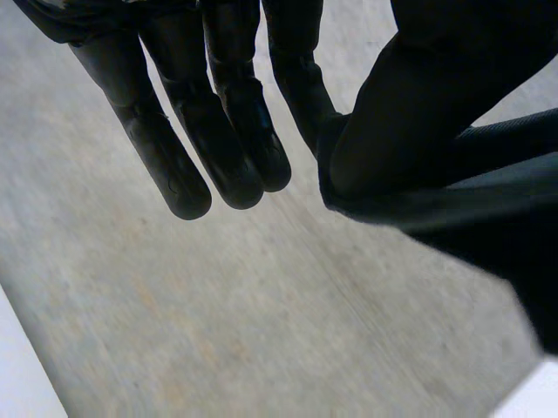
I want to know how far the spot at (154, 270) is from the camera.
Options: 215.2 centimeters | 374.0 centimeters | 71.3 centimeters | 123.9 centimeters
71.3 centimeters

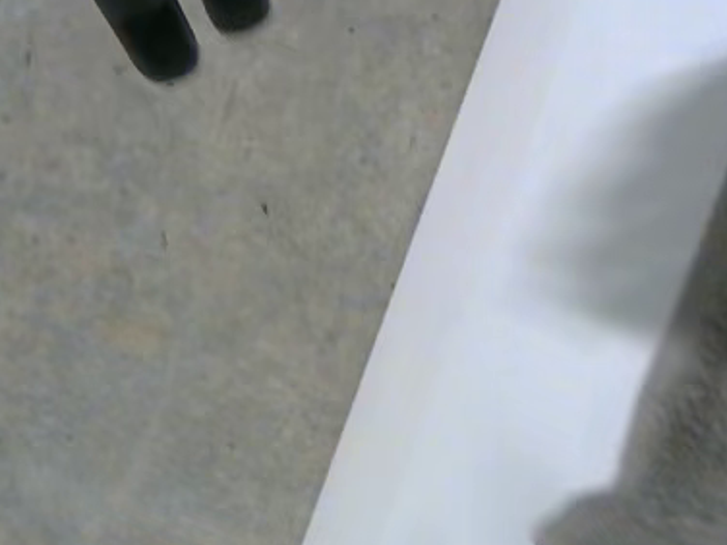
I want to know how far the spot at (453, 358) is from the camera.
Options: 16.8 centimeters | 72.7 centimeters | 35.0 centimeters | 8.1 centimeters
35.0 centimeters

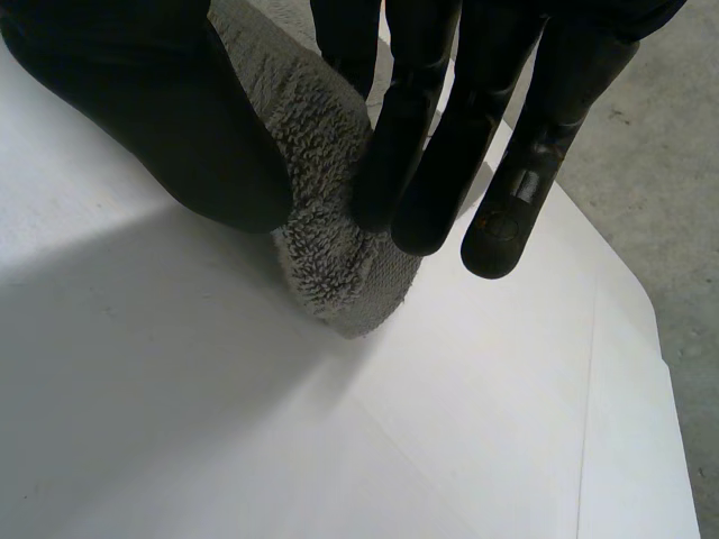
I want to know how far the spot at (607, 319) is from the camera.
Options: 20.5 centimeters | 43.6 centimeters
43.6 centimeters

